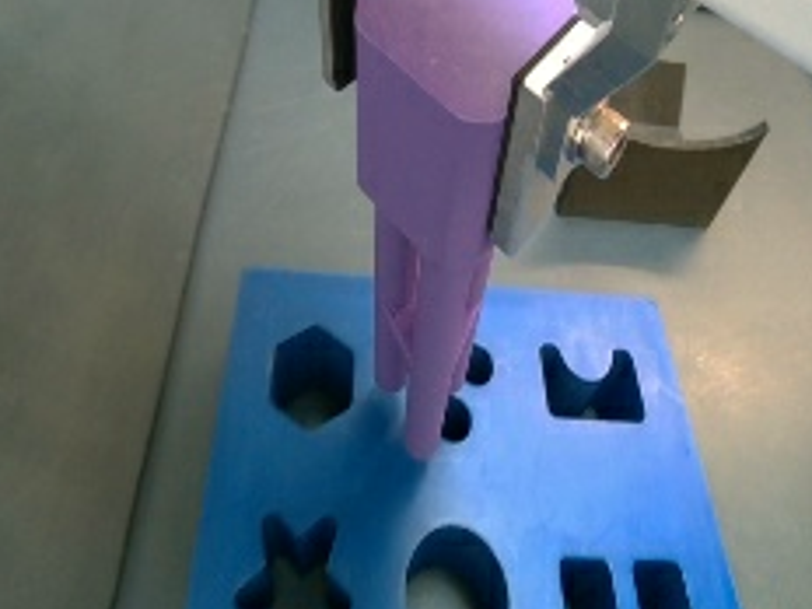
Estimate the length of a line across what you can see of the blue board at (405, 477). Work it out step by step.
Physical span ≈ 22.4 cm
Endpoints: (211, 477), (701, 477)
Span in the image = 701 - 211 = 490 px
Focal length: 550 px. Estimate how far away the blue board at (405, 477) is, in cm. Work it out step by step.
Distance from the camera = focal length · physical span / span in the image = 550 · 22.4 / 490 = 25.1 cm
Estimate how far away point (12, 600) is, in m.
0.214
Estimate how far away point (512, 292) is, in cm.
29.8
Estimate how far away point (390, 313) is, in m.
0.209
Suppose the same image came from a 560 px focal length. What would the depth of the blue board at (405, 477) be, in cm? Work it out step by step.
Distance from the camera = focal length · physical span / span in the image = 560 · 22.4 / 490 = 25.6 cm
